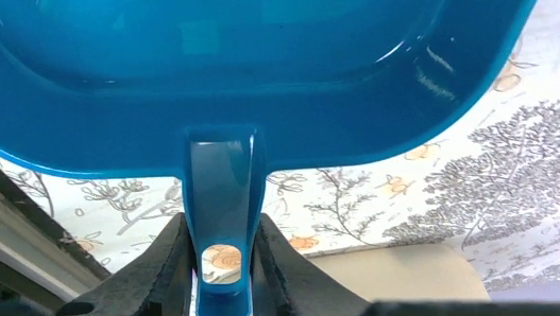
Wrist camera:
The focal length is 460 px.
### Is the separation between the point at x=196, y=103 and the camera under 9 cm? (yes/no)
No

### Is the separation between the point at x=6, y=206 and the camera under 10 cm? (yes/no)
No

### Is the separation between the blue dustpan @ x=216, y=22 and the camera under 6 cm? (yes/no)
No

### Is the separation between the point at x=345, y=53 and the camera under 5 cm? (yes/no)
No

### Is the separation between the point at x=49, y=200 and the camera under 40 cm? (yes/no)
Yes

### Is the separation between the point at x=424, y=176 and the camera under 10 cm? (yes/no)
No

